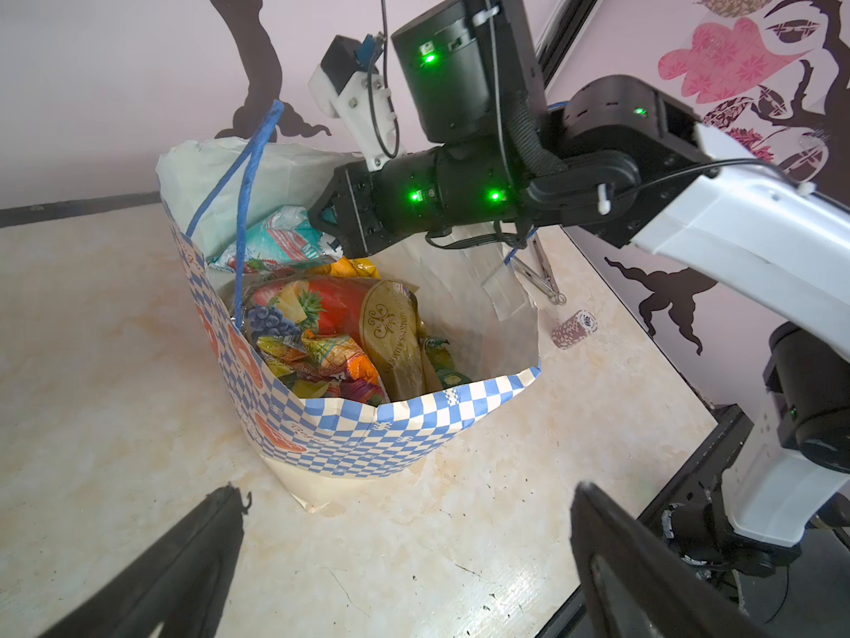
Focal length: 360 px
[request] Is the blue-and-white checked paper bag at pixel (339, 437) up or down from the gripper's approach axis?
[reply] down
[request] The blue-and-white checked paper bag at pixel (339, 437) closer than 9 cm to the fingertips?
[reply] nope
